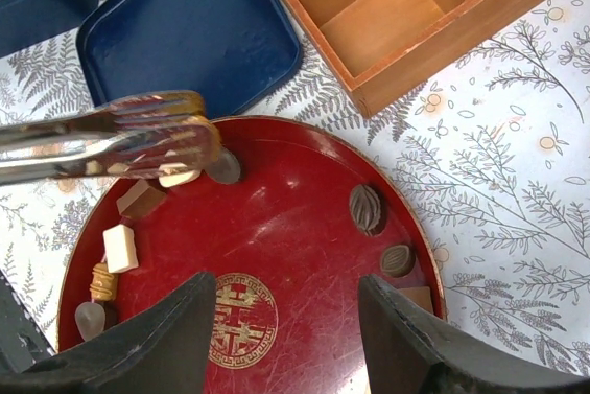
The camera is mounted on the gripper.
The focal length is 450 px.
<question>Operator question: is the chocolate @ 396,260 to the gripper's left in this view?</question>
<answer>no</answer>
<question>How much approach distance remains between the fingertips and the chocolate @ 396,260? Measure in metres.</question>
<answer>0.090</answer>
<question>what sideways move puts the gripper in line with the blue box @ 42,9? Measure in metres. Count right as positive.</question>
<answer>-0.234</answer>
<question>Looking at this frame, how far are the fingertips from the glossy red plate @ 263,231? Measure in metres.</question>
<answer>0.193</answer>
